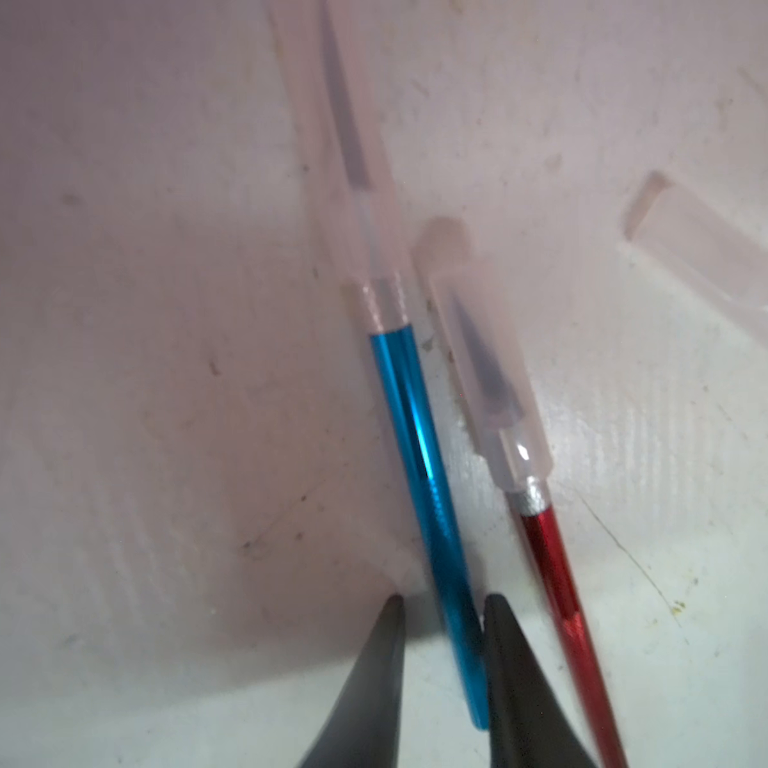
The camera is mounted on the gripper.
In a horizontally flipped copy of this photo, is the blue-handled carving knife @ <417, 453> to the left or right of the red-handled knife @ <560, 585>?
Right
After rotating the image a quarter turn to the left, would the loose cap @ <723, 266> sit below or above the red-handled knife @ <560, 585>?
Above
If y increases upward from the bottom of the image, is the y of the loose cap @ <723, 266> minus the y of the blue-handled carving knife @ <417, 453> negative or positive?
Positive
Horizontally in the camera view, the space between the loose cap @ <723, 266> and the blue-handled carving knife @ <417, 453> lies on which side of the blue-handled carving knife @ <417, 453>, left or right?
Right
Trimming the image from the bottom edge upward, which of the loose cap @ <723, 266> or the red-handled knife @ <560, 585> stays visible longer?
The loose cap
